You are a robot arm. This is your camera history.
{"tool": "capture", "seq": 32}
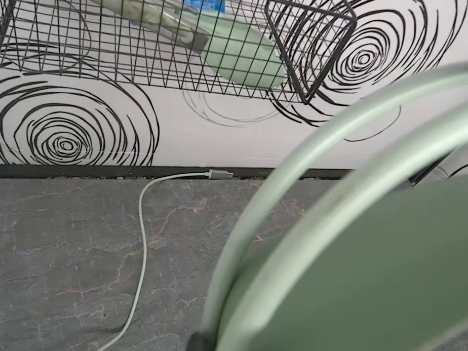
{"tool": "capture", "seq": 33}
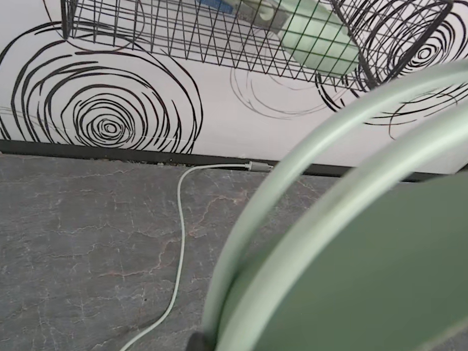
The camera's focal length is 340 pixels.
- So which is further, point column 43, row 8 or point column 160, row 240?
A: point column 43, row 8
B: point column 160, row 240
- B
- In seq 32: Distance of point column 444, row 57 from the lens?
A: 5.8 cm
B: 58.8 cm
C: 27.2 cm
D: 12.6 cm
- B
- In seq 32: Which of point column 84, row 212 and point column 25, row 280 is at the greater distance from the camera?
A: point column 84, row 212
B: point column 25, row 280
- A
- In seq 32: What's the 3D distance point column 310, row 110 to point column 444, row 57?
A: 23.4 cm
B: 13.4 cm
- A
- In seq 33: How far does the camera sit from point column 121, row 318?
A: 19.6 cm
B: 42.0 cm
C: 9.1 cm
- B
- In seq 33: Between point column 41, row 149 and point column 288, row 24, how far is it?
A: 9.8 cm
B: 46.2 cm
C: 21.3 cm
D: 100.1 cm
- B
